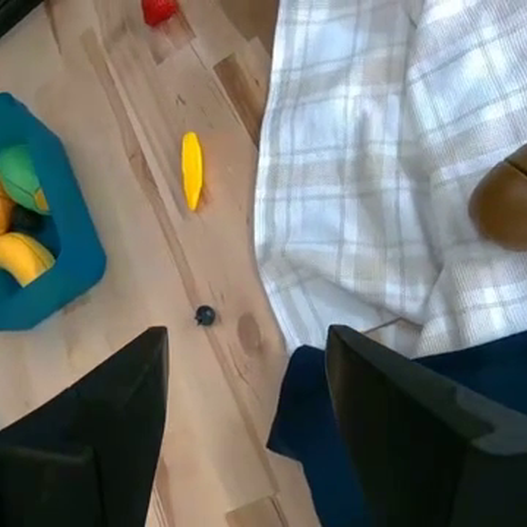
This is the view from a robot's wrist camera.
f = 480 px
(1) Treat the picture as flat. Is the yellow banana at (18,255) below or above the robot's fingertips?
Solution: In the picture, the yellow banana at (18,255) is above the robot's fingertips.
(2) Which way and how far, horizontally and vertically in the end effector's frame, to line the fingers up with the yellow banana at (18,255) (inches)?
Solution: It's 6.8 inches left and 3.1 inches down.
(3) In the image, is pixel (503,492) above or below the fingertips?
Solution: In the image, pixel (503,492) is below the fingertips.
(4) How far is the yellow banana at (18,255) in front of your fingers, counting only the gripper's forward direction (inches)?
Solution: 11.2 inches or so.
